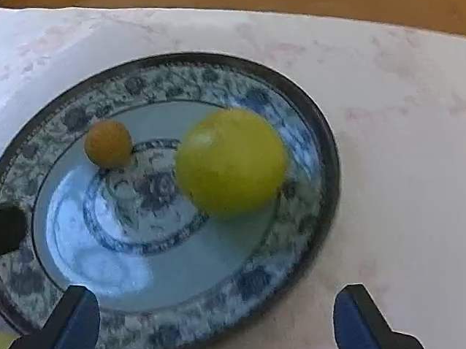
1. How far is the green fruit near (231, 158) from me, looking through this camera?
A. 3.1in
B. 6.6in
B
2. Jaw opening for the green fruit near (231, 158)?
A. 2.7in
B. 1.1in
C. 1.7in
C
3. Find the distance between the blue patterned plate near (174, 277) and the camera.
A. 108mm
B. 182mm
B
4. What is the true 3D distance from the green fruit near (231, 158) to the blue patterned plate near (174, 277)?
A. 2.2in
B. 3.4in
A
